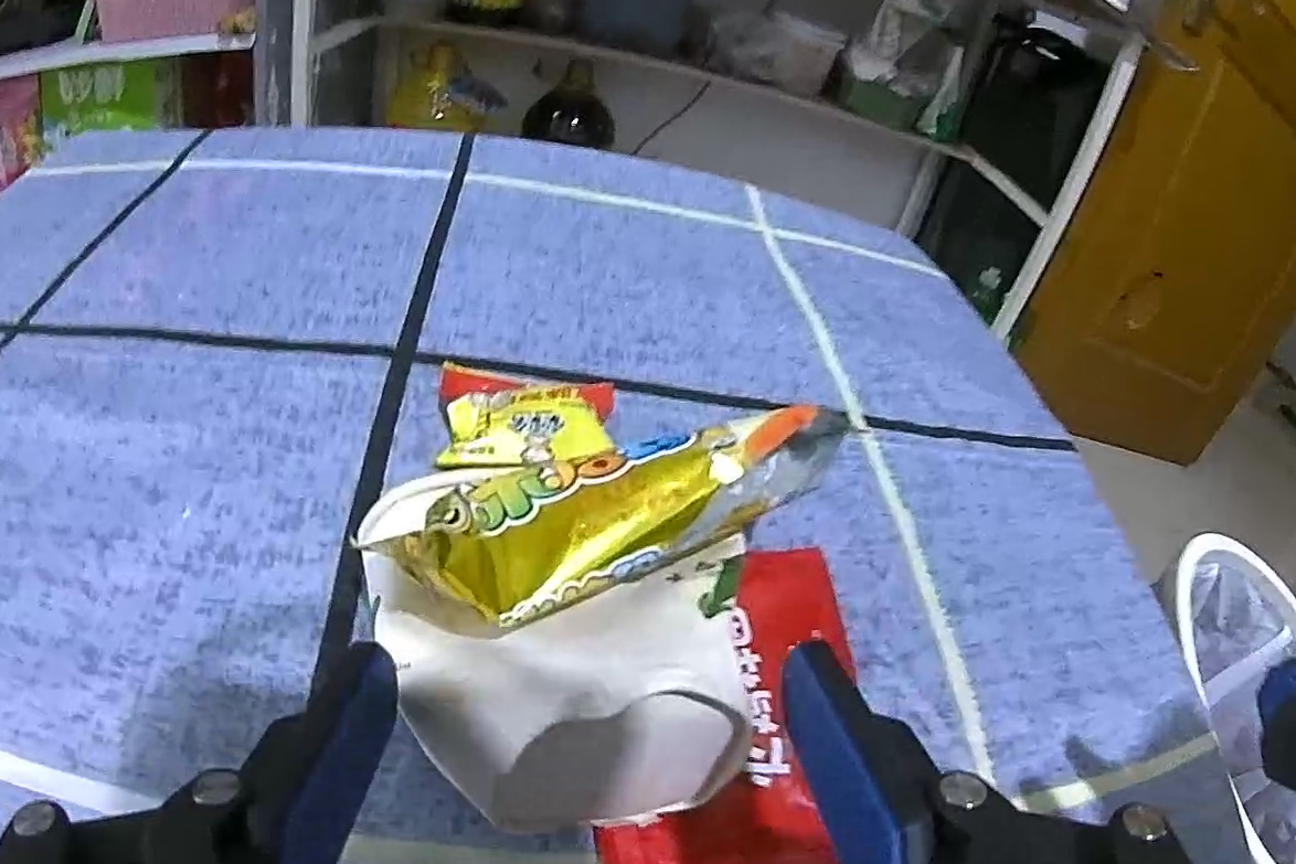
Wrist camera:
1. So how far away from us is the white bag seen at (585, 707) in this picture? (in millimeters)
109 mm.
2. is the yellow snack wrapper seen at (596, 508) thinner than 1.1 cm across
No.
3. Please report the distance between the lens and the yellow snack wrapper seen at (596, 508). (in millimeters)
135 mm.
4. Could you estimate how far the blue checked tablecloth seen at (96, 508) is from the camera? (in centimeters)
15.1 cm.
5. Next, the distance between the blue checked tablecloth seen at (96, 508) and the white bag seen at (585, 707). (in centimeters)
14.4 cm.
